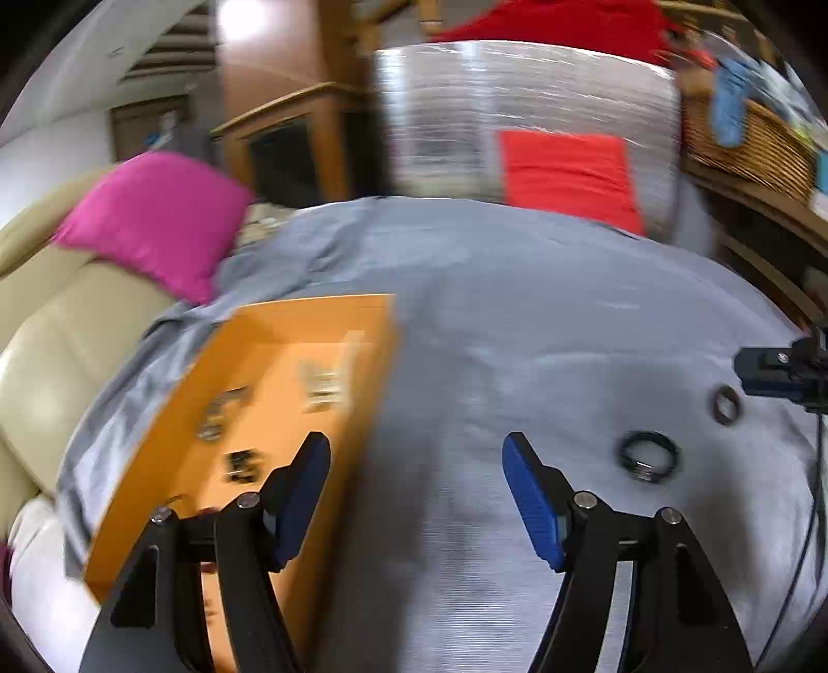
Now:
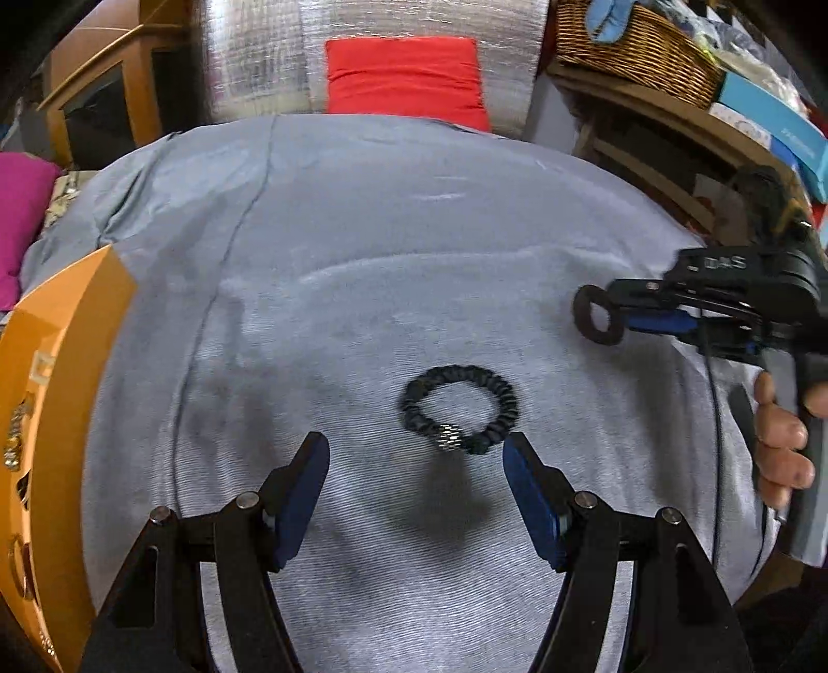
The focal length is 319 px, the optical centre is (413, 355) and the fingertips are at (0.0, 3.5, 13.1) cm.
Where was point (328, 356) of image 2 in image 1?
[563, 415]
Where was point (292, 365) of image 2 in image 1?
[540, 418]
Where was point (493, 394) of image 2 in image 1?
[666, 450]
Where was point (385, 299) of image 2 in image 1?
[595, 382]
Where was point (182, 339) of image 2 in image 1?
[448, 386]
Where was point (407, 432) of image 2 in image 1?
[620, 467]
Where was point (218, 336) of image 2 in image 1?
[477, 389]
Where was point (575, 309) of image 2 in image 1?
[712, 402]
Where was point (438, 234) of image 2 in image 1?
[623, 338]
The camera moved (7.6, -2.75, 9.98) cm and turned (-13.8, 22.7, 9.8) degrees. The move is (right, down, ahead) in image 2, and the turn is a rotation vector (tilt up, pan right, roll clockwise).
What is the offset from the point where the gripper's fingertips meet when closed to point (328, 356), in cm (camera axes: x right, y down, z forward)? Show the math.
In image 1: (563, 415)
Lens distortion: too large to triangulate
Depth ≈ 18.5 cm
Right of the camera ≈ -5.1 cm
Down from the camera ≈ 0.1 cm
Offset = (right, down, depth) − fingertips = (-5.1, 0.1, 18.5) − (0.0, 3.5, 13.1) = (-5.1, -3.4, 5.4) cm
Between the fingers? no
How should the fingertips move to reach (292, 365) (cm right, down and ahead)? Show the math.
In image 1: (540, 418)
Lens distortion: too large to triangulate
Depth ≈ 18.1 cm
Right of the camera ≈ -7.3 cm
Down from the camera ≈ 0.6 cm
Offset = (right, down, depth) − fingertips = (-7.3, 0.6, 18.1) − (0.0, 3.5, 13.1) = (-7.3, -2.9, 5.0) cm
Between the fingers? no
